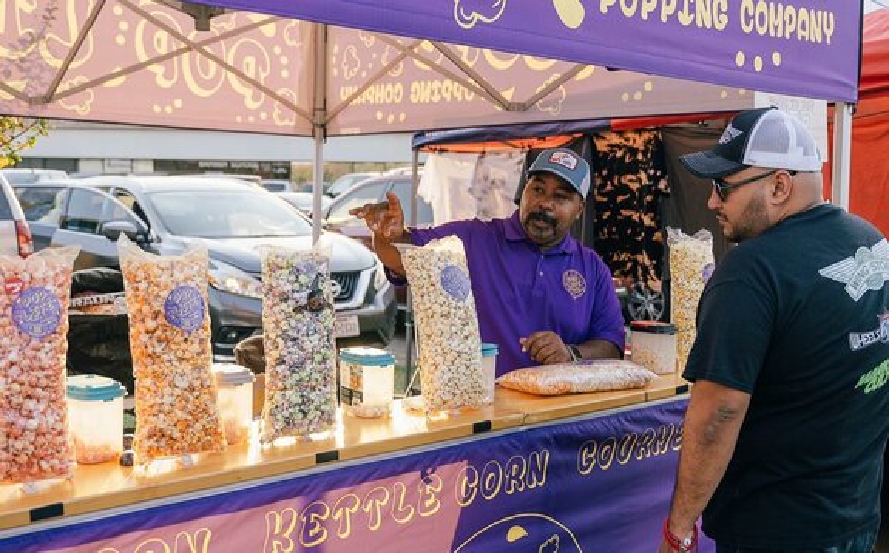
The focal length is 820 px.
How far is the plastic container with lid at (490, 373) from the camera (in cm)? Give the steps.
Edge pixels: (489, 343), (489, 403)
True span ≈ 16.3 cm
Span in the image = 403 − 343 = 60 px
Depth = focal length × true span / span in the image = 820 × 16.3 / 60 = 222.8 cm
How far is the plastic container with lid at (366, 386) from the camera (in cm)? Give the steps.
Edge pixels: (366, 346), (366, 417)
True span ≈ 17.9 cm
Span in the image = 417 − 346 = 71 px
Depth = focal length × true span / span in the image = 820 × 17.9 / 71 = 206.7 cm
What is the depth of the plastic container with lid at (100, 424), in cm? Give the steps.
Edge pixels: (95, 374), (95, 464)
True span ≈ 17.8 cm
Span in the image = 464 − 374 = 90 px
Depth = focal length × true span / span in the image = 820 × 17.8 / 90 = 162.2 cm
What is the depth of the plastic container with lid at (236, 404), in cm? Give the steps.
Edge pixels: (231, 362), (241, 444)
True span ≈ 18.0 cm
Span in the image = √((241 − 231)² + (444 − 362)²) = 83 px
Depth = focal length × true span / span in the image = 820 × 18.0 / 83 = 177.8 cm
